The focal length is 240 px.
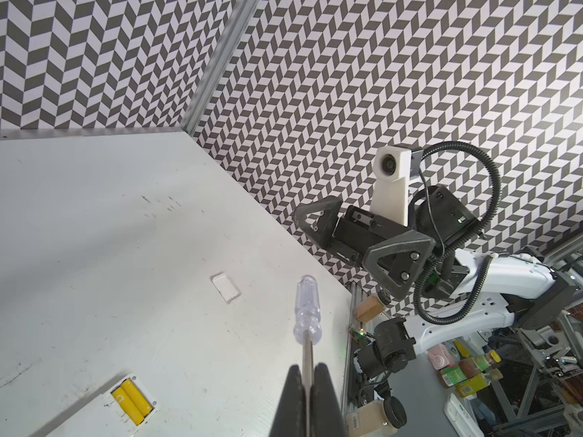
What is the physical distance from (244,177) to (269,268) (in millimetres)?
349

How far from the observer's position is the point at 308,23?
2.155 feet

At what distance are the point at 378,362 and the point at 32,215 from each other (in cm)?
63.8

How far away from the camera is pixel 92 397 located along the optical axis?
10.00 inches

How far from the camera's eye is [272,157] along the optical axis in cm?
78.6

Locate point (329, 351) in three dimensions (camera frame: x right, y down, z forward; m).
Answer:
(0.086, 0.282, 0.533)

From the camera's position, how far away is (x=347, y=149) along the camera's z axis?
28.65 inches

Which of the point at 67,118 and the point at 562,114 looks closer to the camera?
the point at 67,118

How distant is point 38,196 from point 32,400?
0.258 m

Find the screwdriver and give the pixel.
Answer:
(308, 306)

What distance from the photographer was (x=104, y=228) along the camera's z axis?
395 mm

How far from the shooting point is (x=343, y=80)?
676 mm

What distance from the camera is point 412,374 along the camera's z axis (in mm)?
689

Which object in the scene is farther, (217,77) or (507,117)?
(217,77)

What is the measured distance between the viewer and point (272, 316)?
0.496m

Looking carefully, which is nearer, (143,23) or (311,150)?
(143,23)

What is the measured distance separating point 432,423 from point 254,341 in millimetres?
550

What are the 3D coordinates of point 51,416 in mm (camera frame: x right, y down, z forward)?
(-231, 177, 229)
